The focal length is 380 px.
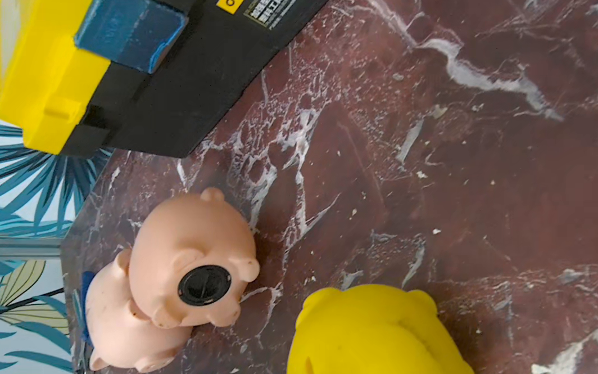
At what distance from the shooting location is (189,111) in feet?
1.43

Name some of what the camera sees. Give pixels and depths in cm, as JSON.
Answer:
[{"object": "pale pink pig", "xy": [120, 330], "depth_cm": 39.4}, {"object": "peach pig", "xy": [197, 252], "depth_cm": 31.3}]

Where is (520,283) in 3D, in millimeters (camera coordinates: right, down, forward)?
(135, 54, 209)

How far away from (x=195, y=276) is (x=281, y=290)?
3.07 inches

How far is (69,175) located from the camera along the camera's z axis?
765 millimetres

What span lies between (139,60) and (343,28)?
171 mm

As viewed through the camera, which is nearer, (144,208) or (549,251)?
(549,251)

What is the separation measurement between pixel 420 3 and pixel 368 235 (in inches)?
6.65

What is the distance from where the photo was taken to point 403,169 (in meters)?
0.28

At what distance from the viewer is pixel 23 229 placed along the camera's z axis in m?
0.84

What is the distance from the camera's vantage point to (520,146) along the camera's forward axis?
22.1 cm

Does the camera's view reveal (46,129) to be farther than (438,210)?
Yes

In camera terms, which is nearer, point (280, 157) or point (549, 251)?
point (549, 251)

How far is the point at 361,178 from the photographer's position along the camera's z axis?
309 millimetres

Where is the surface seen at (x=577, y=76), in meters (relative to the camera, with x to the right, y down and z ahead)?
(0.161, -0.060, 0.203)

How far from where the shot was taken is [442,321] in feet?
0.79

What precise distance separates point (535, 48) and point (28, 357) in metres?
0.93

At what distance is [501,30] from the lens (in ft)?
0.79
